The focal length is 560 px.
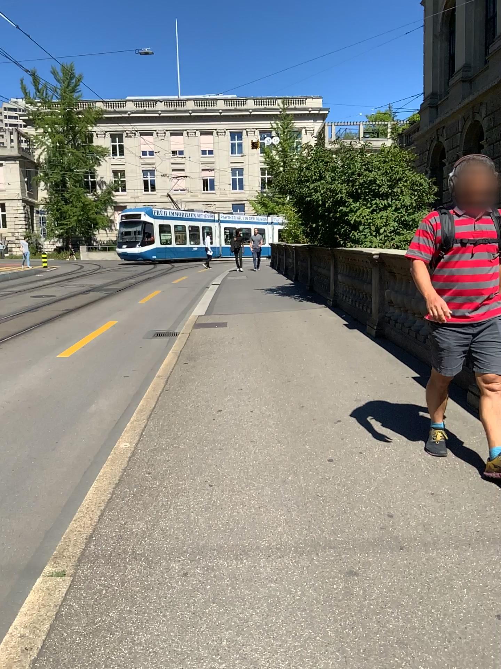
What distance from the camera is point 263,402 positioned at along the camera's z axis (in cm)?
448

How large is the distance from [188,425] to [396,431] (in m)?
1.45

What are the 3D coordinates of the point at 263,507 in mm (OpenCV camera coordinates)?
(60, 864, 2764)

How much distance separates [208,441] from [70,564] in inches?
55.2

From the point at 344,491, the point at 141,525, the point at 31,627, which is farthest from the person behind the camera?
the point at 344,491

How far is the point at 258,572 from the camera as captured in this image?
88.0 inches

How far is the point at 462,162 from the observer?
287cm

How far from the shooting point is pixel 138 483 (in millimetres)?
3104

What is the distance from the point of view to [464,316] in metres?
3.02

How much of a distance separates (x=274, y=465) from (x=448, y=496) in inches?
38.8

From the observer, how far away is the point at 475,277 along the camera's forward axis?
2.92 metres

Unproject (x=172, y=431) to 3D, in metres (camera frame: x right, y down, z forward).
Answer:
(-0.55, 0.68, 3.87)

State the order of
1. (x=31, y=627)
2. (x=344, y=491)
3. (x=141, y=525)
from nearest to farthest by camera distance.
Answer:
(x=31, y=627)
(x=141, y=525)
(x=344, y=491)

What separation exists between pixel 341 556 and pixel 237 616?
0.55 m

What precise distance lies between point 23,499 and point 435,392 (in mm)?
2643

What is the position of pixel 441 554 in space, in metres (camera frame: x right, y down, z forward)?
(0.78, 0.91, 2.30)

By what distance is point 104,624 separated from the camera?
1.99m

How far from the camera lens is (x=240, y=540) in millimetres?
2467

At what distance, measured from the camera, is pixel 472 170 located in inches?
112

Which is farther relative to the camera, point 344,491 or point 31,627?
point 344,491

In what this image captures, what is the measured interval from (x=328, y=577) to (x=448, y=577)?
459mm
